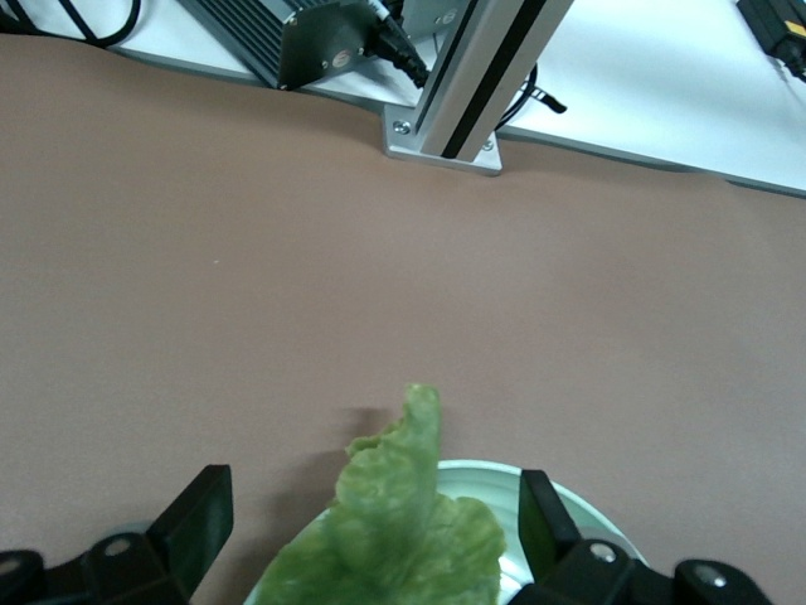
Query: Need depth of the mint green plate near 485,469 from the camera. Answer in centimetres. Reply in plain English.
Result: Looks like 20.2 centimetres.
Query: Work out how far the metal post near 459,88 is from the camera's viewpoint. Answer in centimetres. Reply in plain English.
Result: Its depth is about 26.2 centimetres.
Query: Tell me whether the wrinkly green lettuce near 389,528 is above or below the gripper axis in the wrist view, and how far. Answer in centimetres. Reply in plain English.
Result: The wrinkly green lettuce near 389,528 is 1.4 centimetres down.
Query: Does the direction the gripper faces take it within 3 centimetres of the mint green plate near 485,469?
Result: no
